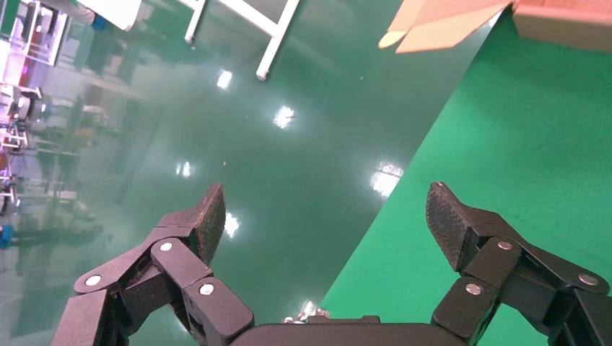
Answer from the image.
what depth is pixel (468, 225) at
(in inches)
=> 4.7 inches
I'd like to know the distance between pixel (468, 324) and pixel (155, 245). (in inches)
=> 3.8 inches
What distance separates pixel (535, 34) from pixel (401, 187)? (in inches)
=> 7.5 inches
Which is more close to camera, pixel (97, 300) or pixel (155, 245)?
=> pixel (97, 300)
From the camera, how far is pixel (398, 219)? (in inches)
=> 14.2 inches
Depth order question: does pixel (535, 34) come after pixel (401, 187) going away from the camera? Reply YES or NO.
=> NO
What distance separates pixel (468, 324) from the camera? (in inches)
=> 2.9 inches
